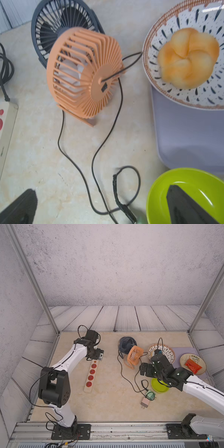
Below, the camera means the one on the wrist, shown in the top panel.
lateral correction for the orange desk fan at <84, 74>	left
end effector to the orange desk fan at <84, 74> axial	0.107 metres
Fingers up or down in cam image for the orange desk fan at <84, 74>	up
